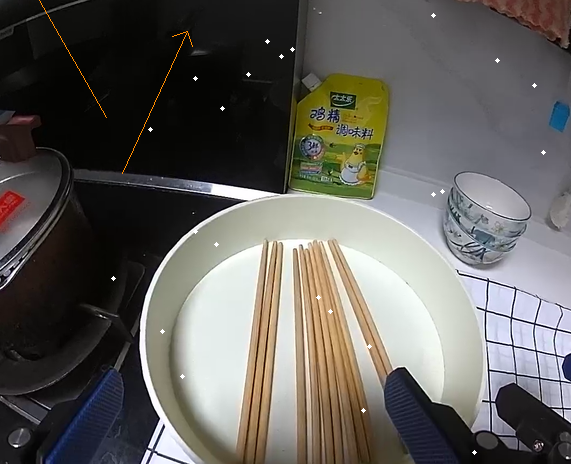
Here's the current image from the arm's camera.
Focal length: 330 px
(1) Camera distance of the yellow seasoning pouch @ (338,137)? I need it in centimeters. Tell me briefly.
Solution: Roughly 44.1 centimeters from the viewpoint.
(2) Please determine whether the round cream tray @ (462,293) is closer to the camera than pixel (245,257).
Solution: yes
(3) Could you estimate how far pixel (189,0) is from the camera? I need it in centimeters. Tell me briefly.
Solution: About 28.8 centimeters from the camera.
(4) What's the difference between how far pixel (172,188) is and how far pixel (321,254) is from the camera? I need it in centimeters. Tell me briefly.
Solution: 10.9 centimeters more distance.
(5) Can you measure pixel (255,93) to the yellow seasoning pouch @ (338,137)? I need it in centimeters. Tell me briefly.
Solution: Straight line: 13.6 centimeters.
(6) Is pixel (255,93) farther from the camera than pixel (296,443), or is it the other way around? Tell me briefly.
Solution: pixel (255,93)
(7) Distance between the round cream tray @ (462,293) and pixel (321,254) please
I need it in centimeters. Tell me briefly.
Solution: They're about 15.5 centimeters apart.
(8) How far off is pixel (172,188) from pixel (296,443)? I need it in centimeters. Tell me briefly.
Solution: About 38.2 centimeters, straight-line.
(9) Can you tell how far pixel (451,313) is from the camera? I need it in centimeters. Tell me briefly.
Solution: Roughly 28.8 centimeters from the viewpoint.
